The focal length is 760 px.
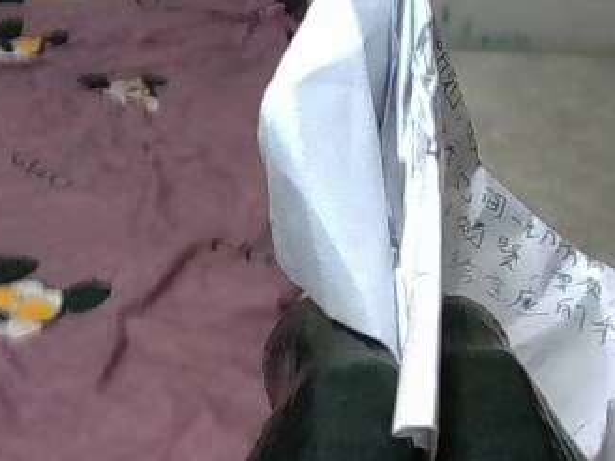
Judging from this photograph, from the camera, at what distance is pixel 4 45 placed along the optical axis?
3.928 ft

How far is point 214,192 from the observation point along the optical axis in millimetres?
886

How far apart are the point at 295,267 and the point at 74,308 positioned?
0.662 metres

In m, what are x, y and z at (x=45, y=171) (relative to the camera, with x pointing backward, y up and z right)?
(-0.918, 0.067, -0.309)

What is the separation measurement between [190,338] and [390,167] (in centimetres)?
59.6

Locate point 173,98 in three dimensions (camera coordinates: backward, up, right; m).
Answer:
(-1.090, 0.182, -0.187)

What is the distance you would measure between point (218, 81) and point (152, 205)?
352 mm

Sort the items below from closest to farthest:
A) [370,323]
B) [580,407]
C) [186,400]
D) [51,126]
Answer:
1. [370,323]
2. [580,407]
3. [186,400]
4. [51,126]

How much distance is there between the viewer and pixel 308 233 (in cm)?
8.3

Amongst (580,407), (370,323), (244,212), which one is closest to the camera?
(370,323)

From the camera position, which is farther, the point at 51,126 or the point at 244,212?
the point at 51,126

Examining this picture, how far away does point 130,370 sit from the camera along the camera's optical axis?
2.068ft

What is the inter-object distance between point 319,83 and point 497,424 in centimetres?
4.3

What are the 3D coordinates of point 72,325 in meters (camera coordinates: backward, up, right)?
(-0.687, -0.087, -0.212)

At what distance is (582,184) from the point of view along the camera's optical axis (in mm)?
951

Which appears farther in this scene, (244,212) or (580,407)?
(244,212)

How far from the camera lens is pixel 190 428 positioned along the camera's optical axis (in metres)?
0.559

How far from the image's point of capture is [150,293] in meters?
0.719

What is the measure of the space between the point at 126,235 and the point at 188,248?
0.077 metres

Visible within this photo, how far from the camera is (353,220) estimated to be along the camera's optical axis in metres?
0.081

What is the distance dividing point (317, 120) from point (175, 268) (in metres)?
0.681

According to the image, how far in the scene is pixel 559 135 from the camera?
107.2cm

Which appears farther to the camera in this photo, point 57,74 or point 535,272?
point 57,74
